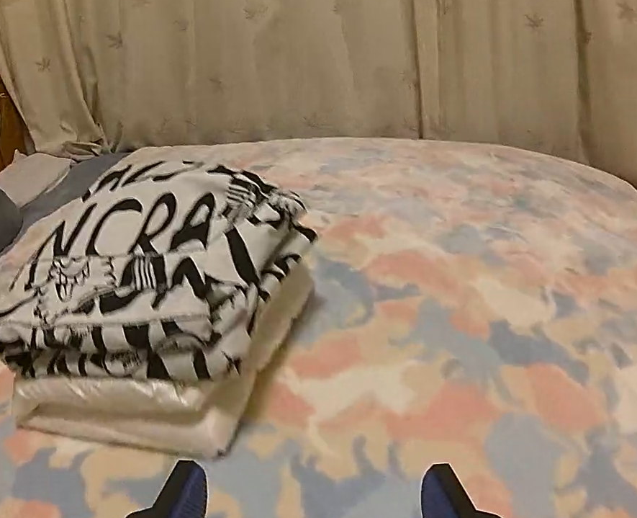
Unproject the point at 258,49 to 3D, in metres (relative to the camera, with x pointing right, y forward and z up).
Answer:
(-0.211, 1.491, 0.785)

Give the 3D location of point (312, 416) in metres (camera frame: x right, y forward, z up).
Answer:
(-0.007, 0.512, -0.190)

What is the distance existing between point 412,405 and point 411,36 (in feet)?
4.246

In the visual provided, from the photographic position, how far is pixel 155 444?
1.542ft

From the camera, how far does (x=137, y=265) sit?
508 mm

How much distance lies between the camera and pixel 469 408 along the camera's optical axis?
0.498m

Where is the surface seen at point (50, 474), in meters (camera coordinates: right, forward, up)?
(-0.351, 0.442, -0.261)

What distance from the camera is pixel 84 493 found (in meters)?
0.418

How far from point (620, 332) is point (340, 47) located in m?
1.267

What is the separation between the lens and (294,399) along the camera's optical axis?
1.760 feet

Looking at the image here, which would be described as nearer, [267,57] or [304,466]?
[304,466]

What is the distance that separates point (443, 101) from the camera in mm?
1453

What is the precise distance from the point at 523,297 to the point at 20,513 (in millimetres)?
813

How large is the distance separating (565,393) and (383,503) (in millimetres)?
289

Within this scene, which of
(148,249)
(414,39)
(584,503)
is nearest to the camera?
(584,503)

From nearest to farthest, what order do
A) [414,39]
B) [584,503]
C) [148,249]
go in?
[584,503] → [148,249] → [414,39]

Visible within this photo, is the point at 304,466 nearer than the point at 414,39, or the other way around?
the point at 304,466

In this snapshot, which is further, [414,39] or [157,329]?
[414,39]

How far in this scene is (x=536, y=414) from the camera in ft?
1.558

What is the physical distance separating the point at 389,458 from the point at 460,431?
0.093 m

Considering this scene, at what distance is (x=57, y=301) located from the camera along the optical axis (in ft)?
1.597

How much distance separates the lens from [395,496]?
409 mm

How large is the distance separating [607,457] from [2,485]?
0.790 meters
